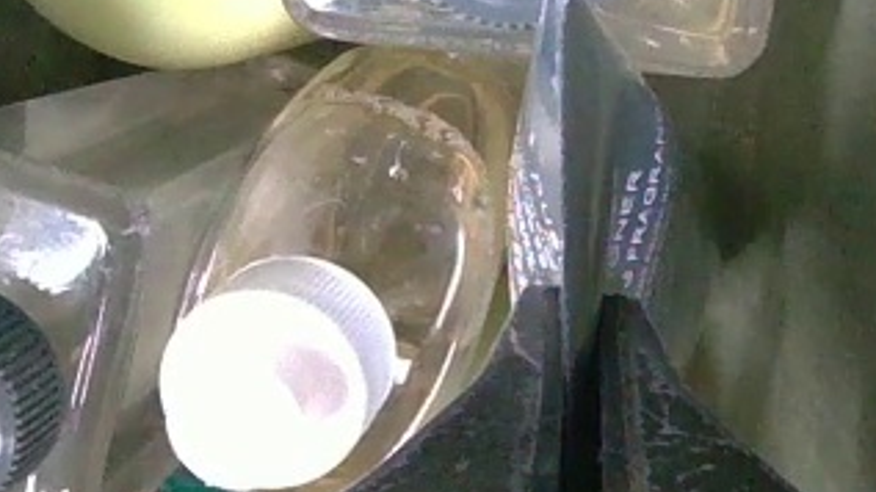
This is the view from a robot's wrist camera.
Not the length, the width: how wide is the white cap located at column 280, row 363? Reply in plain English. Probably around 36mm.
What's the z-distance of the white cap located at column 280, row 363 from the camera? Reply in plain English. I'd say 151mm.
